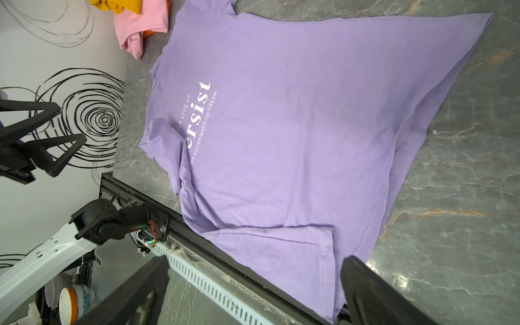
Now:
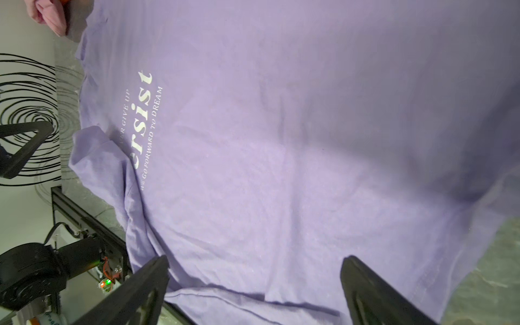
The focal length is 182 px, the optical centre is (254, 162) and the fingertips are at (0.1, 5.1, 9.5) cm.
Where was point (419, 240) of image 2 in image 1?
[377, 168]
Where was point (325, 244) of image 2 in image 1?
[324, 181]
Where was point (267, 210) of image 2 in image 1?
[287, 165]
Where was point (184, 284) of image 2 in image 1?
[222, 227]
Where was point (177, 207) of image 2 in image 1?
[220, 172]
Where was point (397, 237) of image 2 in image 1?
[366, 169]
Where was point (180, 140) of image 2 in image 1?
[227, 125]
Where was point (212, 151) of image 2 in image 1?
[250, 131]
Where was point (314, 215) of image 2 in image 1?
[317, 164]
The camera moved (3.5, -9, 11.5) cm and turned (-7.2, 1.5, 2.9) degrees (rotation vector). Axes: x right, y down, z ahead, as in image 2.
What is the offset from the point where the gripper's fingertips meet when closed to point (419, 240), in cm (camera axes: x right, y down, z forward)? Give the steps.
Match in image 1: (377, 168)
Lens distortion: small
Without the rotation = (377, 168) rotated by (7.2, -1.5, -2.9) degrees = (370, 139)
Parallax in y = 139 - 240 = -101 px
Pixels from centre = 139 - 162 = -23 px
Depth = (focal length * move down - pixels from centre * move ahead) / parallax = (182 * (-9) - (-23) * 11.5) / (-101) = (-1638 - (-264.5)) / (-101) = -1373.5 / (-101) = 13.6 cm
Right of the camera ≈ 12.4 cm
Down from the camera ≈ 5.5 cm
From the fingertips = (right, down, depth) - fingertips = (12.4, 5.5, 13.6) - (0.1, 5.1, 9.5) = (12.3, 0.4, 4.1) cm
Would closing now pinch that exact spot? no
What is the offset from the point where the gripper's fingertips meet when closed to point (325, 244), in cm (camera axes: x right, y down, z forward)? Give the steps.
Match in image 1: (324, 181)
Lens distortion: small
Without the rotation = (324, 181) rotated by (7.2, -1.5, -2.9) degrees = (319, 155)
Parallax in y = 155 - 244 = -89 px
Pixels from centre = 155 - 162 = -7 px
Depth = (focal length * move down - pixels from centre * move ahead) / parallax = (182 * (-9) - (-7) * 11.5) / (-89) = (-1638 - (-80.5)) / (-89) = -1557.5 / (-89) = 17.5 cm
Right of the camera ≈ 6.8 cm
Down from the camera ≈ 7.4 cm
From the fingertips = (right, down, depth) - fingertips = (6.8, 7.4, 17.5) - (0.1, 5.1, 9.5) = (6.7, 2.3, 8.0) cm
Would closing now pinch that exact spot? no
